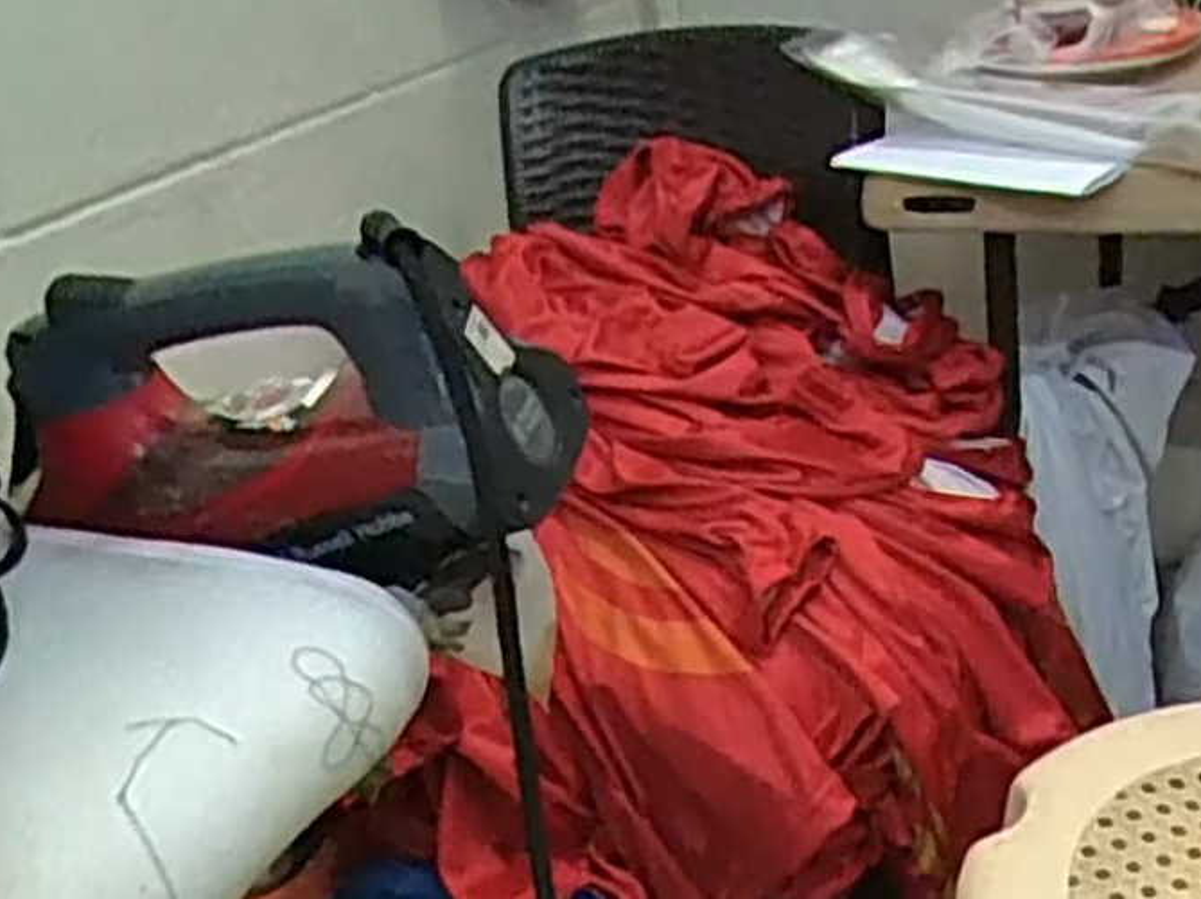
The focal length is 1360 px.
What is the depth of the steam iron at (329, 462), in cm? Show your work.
Edges: (11, 331), (588, 437)
Real size across the line of sight ≈ 25.4 cm
Apparent size = √((588 − 11)² + (437 − 331)²) = 587 px
Distance = focal length × real size ÷ apparent size = 1360 × 25.4 ÷ 587 = 58.8 cm
